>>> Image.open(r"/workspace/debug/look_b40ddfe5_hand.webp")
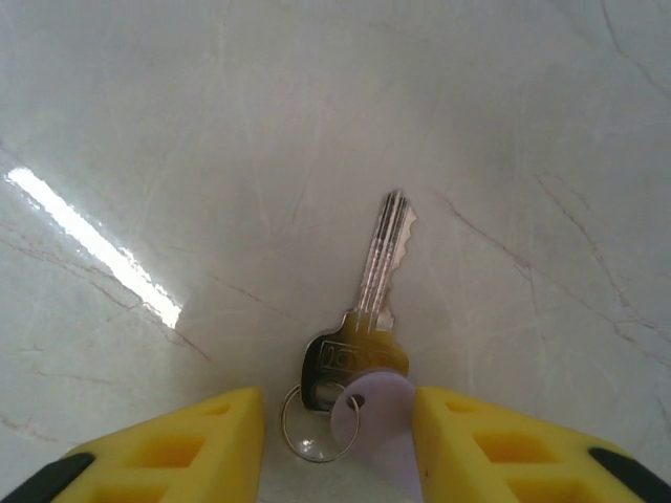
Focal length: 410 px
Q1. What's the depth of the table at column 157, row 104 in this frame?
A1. 8.2 cm

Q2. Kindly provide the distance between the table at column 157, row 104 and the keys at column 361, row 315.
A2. 6.1 cm

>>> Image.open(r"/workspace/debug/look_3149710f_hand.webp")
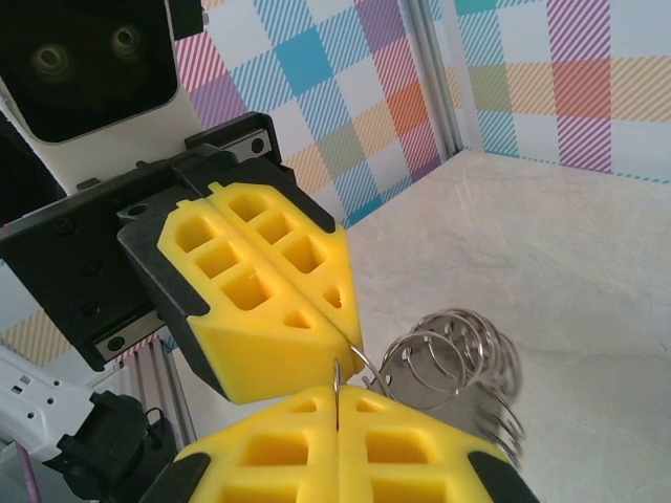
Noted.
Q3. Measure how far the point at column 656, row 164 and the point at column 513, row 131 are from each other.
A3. 24.2 cm

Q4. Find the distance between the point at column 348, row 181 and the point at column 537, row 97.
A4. 36.5 cm

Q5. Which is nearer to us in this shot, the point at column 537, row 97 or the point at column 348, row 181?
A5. the point at column 537, row 97

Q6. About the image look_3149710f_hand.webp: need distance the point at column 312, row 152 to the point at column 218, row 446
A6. 74.9 cm

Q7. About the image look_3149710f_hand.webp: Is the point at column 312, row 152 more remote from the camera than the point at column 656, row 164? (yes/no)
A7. yes

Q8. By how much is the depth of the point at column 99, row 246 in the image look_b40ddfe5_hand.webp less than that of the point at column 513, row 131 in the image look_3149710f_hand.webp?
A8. 67.6 cm

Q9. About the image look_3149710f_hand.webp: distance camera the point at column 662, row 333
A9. 40.4 cm

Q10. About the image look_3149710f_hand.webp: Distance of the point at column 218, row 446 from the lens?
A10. 6.6 cm

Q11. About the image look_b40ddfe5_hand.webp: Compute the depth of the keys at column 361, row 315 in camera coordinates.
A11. 9.2 cm

